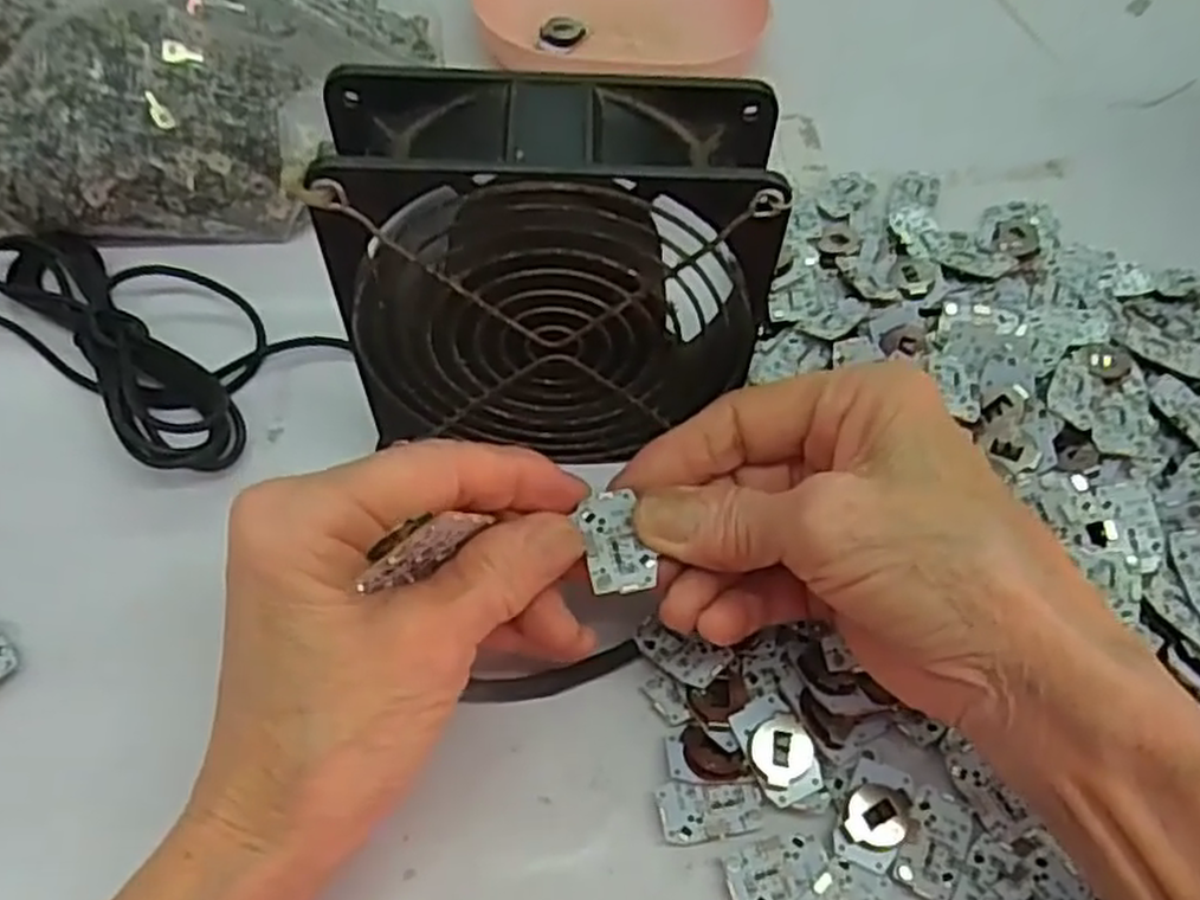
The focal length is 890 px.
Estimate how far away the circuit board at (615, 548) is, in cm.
23.6
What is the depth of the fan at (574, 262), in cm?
26.6
